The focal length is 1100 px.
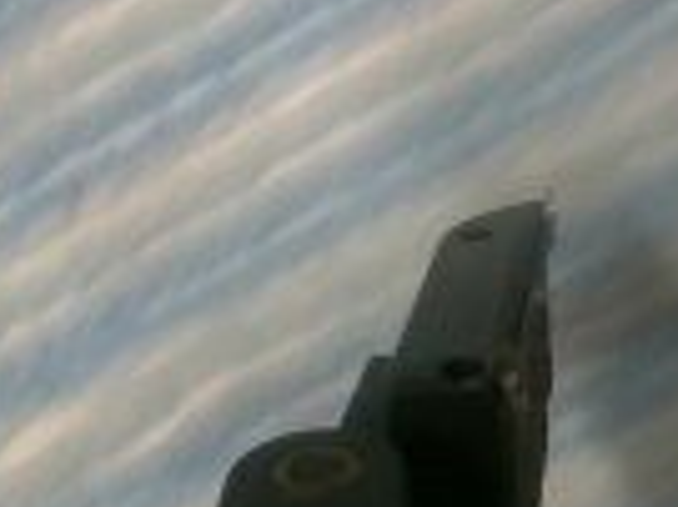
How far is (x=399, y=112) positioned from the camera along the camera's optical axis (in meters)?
0.128

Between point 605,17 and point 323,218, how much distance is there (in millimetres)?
40

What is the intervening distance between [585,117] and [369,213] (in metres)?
0.028

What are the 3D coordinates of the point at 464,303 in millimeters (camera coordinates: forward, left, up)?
(81, -10, -4)

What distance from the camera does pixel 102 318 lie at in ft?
0.456

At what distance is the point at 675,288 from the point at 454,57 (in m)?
0.037

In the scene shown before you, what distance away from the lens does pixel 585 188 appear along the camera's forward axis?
12.4cm

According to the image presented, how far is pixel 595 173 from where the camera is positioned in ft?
0.407

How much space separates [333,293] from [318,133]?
0.062 feet

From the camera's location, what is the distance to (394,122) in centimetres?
12.8

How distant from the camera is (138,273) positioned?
0.451ft

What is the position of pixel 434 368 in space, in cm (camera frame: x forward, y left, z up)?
(7.4, -0.7, -0.8)

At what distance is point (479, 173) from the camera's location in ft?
0.417

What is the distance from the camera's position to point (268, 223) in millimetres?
133

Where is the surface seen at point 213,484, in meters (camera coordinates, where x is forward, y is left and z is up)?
(0.139, 0.014, -0.028)

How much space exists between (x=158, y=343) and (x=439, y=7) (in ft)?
0.171

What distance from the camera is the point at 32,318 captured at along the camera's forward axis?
0.141m
